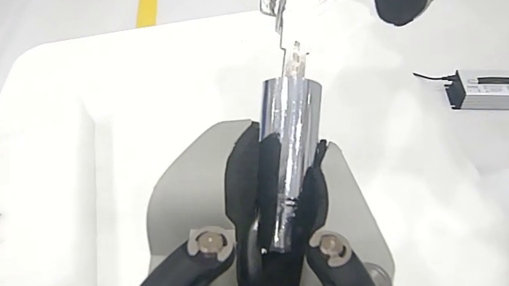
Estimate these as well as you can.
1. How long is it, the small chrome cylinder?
51 mm
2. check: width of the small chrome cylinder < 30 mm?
yep
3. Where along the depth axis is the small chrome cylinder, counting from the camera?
116 mm
